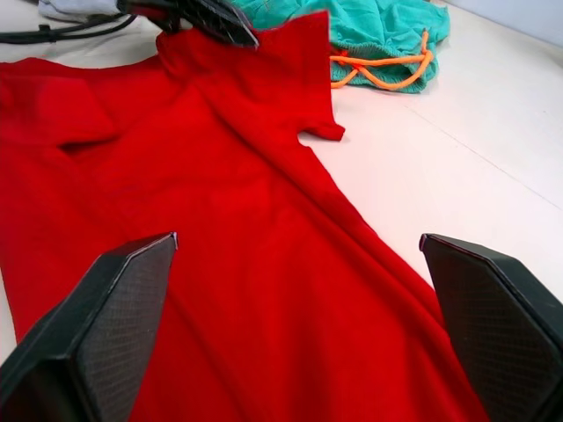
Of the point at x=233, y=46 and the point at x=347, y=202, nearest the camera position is the point at x=347, y=202.
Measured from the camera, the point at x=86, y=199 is 8.2 inches away.
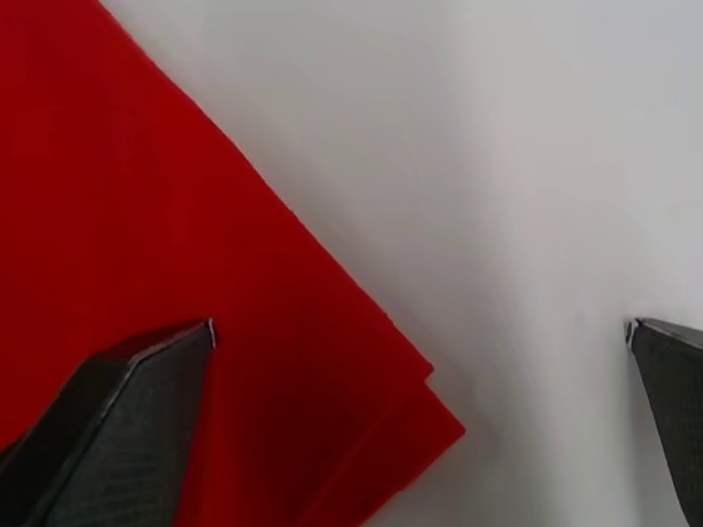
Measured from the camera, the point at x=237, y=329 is 3.9 inches away.
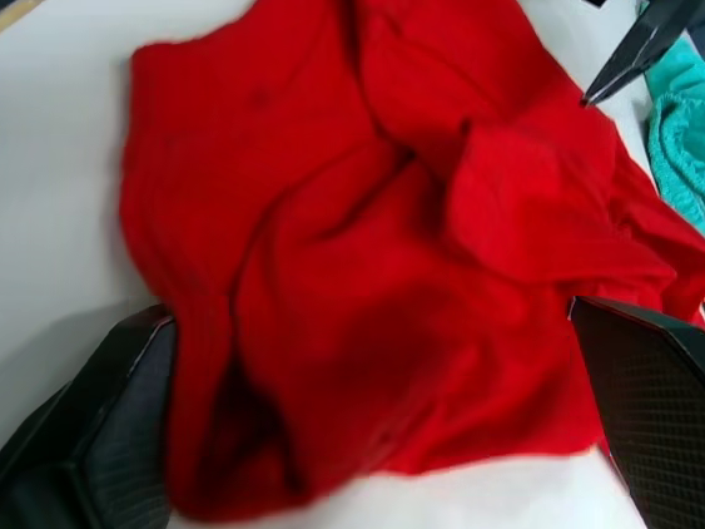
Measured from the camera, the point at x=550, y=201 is 6.7 inches away.
